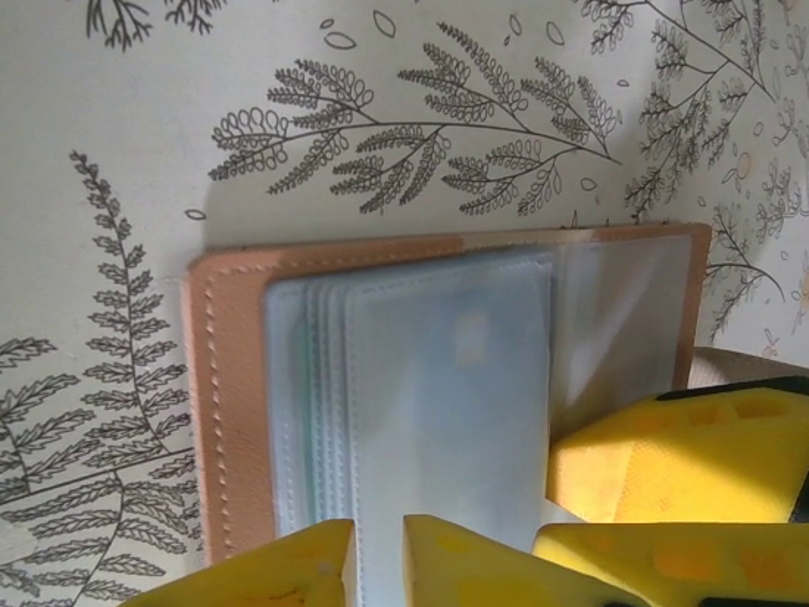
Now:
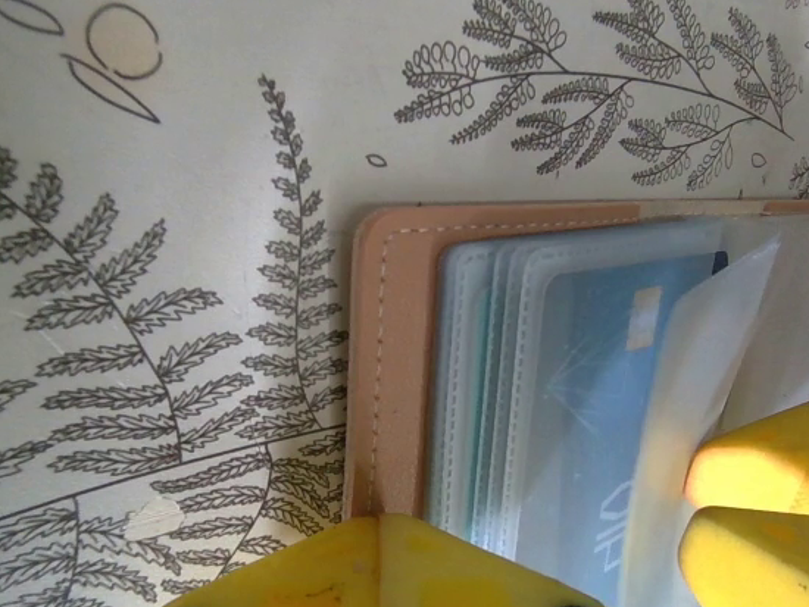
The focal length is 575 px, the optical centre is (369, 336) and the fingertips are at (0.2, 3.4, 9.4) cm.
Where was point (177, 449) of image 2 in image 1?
[24, 481]
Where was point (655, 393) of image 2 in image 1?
[492, 400]
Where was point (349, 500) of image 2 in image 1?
[205, 517]
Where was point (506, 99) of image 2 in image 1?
[320, 151]
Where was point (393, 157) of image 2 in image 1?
[212, 211]
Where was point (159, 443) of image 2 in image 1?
[5, 477]
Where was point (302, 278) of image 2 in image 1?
[133, 321]
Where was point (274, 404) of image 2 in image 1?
[118, 435]
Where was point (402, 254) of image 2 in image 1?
[227, 293]
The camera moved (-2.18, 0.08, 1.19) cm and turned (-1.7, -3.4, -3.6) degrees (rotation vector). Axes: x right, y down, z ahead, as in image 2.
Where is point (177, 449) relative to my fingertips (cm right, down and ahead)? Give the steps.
Same point in image 1: (24, 481)
Lens distortion: small
With the camera's turn undone = (24, 481) rotated by (1.7, 3.4, 3.6) degrees = (63, 439)
Shift in x = 63 - 177 = -114 px
Pixels from centre = 63 - 369 = -306 px
Depth = (focal length * move right - pixels from centre * move ahead) / shift = (575 * (-2.18) - (-306) * 1.19) / (-114) = (-1253.5 - (-364.14)) / (-114) = -889.36 / (-114) = 7.8 cm
Right of the camera = (x - centre x) * depth / focal length = (177 - 369) * 7.8 / 575 = -2.6 cm
Down from the camera = (y - centre y) * depth / focal length = (449 - 336) * 7.8 / 575 = 1.5 cm
From the fingertips = (right, down, depth) - fingertips = (-2.6, 1.5, 7.8) - (0.2, 3.4, 9.4) = (-2.8, -1.9, -1.6) cm
If I closed now, would that point be between the fingertips? no
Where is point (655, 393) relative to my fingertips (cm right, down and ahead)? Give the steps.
Same point in image 1: (492, 400)
Lens distortion: small
With the camera's turn undone = (492, 400) rotated by (1.7, 3.4, 3.6) degrees = (524, 392)
Shift in x = 524 - 655 = -131 px
Pixels from centre = 524 - 369 = 155 px
Depth = (focal length * move right - pixels from centre * move ahead) / shift = (575 * (-2.18) - 155 * 1.19) / (-131) = (-1253.5 - 184.45) / (-131) = -1437.95 / (-131) = 11.0 cm
Right of the camera = (x - centre x) * depth / focal length = (655 - 369) * 11.0 / 575 = 5.5 cm
Down from the camera = (y - centre y) * depth / focal length = (393 - 336) * 11.0 / 575 = 1.1 cm
From the fingertips = (right, down, depth) - fingertips = (5.5, 1.1, 11.0) - (0.2, 3.4, 9.4) = (5.3, -2.3, 1.6) cm
If I closed now, would that point be between the fingertips? no
